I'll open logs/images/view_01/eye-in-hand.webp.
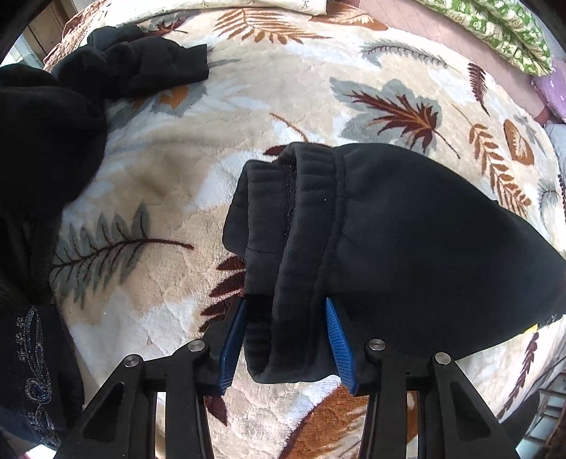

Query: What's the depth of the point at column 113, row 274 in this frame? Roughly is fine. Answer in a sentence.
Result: It's 13 cm away.
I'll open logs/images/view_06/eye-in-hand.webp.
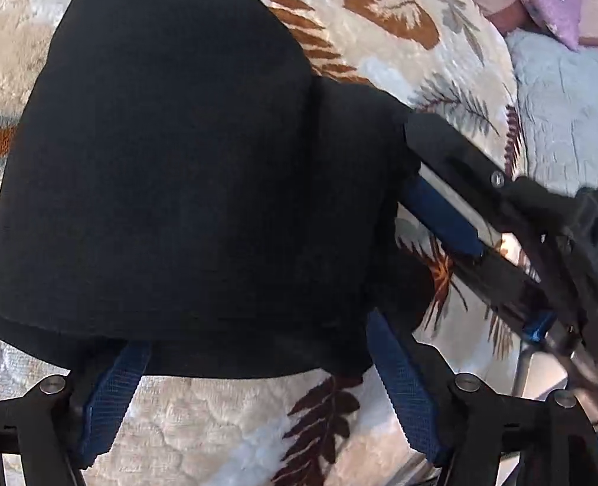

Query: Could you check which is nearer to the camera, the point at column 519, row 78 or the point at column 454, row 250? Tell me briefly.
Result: Looks like the point at column 454, row 250.
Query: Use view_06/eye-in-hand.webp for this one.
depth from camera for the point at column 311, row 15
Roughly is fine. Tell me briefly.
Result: Roughly 23 cm.
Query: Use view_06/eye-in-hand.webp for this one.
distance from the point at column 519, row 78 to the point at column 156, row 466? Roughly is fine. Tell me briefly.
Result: Looks like 72 cm.
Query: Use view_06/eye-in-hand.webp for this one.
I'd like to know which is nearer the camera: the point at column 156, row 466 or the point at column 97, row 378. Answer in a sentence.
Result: The point at column 97, row 378 is closer to the camera.
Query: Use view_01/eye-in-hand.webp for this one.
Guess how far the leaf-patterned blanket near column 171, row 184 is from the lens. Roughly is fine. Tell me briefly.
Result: Depth: 15 cm.
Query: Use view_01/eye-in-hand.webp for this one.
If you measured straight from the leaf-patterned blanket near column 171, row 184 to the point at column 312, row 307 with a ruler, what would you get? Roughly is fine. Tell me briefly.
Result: Around 13 cm.
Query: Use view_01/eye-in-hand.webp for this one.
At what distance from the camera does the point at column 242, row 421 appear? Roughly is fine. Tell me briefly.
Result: Estimated at 11 cm.
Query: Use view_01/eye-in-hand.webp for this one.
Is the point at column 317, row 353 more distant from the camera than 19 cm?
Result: no
